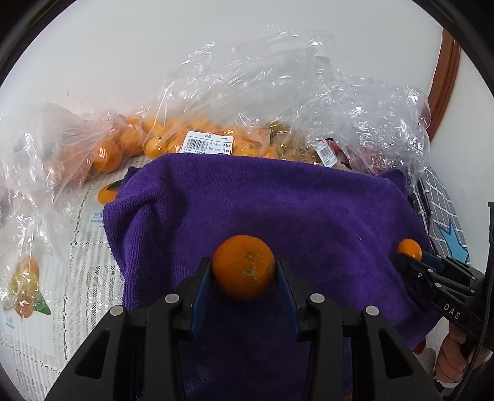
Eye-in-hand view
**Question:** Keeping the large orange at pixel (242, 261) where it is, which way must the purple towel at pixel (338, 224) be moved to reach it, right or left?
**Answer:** left

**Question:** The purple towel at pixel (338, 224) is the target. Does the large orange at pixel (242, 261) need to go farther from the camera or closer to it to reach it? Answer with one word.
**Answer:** farther

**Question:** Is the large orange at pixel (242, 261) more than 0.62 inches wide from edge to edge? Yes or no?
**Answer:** yes

